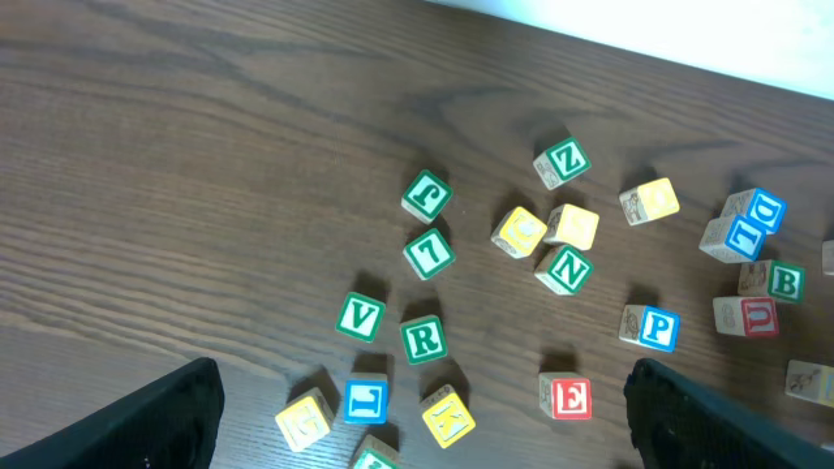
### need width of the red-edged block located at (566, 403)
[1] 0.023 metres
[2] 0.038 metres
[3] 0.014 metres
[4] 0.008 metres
[2]

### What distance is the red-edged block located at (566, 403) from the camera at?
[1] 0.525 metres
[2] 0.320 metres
[2]

